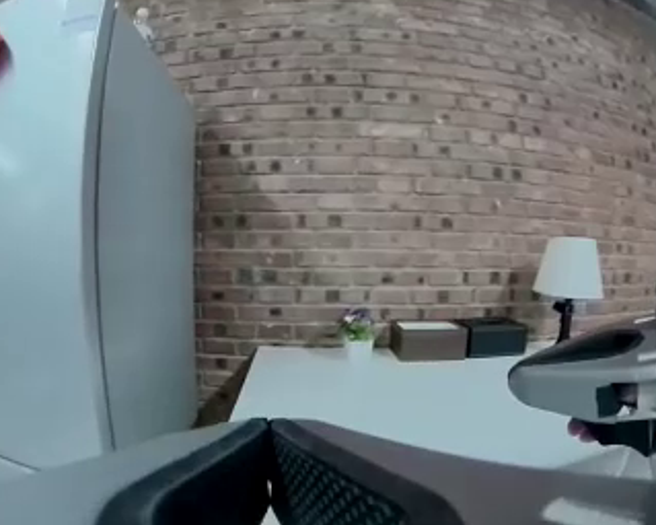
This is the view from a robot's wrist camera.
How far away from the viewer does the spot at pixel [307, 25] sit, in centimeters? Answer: 95.5
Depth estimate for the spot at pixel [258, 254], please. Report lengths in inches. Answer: 38.2
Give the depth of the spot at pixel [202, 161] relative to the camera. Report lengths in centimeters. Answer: 94.1
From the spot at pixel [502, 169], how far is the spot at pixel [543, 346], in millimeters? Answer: 627
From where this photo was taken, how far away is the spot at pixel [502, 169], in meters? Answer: 1.041
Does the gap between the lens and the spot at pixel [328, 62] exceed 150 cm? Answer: No
